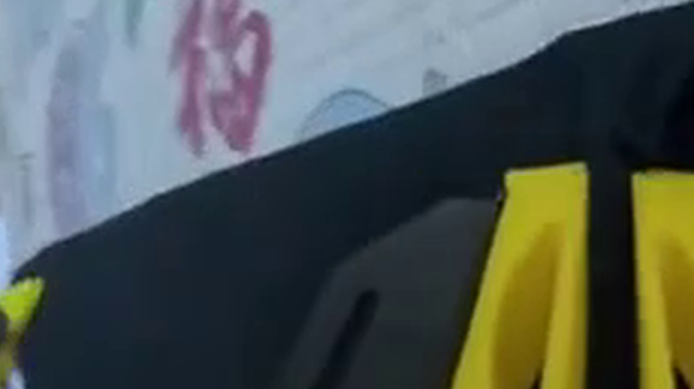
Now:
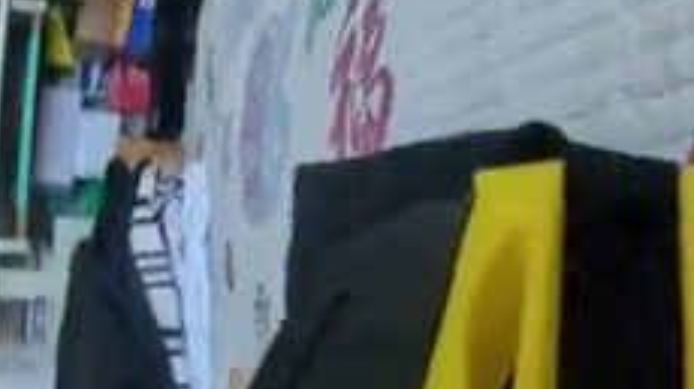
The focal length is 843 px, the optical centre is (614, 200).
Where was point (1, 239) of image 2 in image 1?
out of view
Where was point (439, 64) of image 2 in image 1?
out of view
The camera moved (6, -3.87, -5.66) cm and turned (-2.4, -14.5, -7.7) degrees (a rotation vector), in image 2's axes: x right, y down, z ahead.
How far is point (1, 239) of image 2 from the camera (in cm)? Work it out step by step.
Match in image 1: out of view, so can't triangulate
Depth by eye ~ 211.5 cm
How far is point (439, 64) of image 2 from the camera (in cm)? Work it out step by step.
Match in image 1: out of view, so can't triangulate
Depth by eye ~ 34.0 cm
